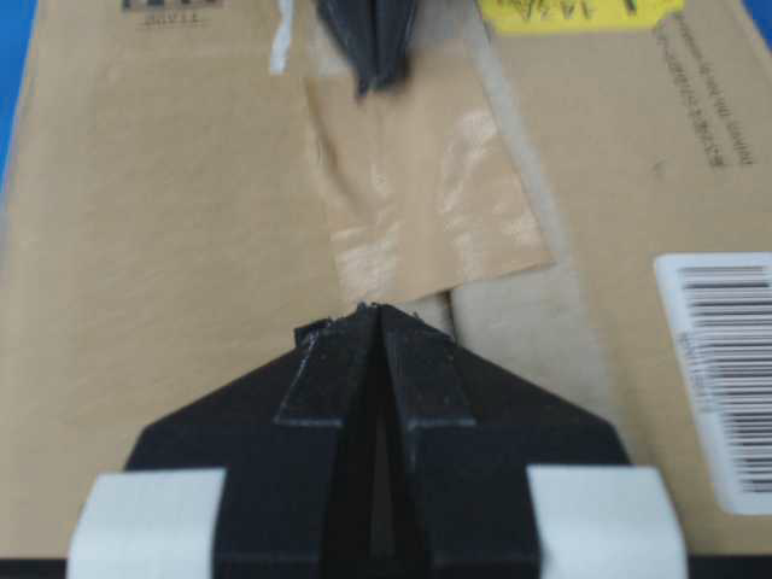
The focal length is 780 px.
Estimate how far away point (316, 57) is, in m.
0.22
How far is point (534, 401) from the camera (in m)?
0.10
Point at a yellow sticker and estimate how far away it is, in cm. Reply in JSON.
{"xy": [513, 17], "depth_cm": 22.3}
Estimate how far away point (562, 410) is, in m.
0.10
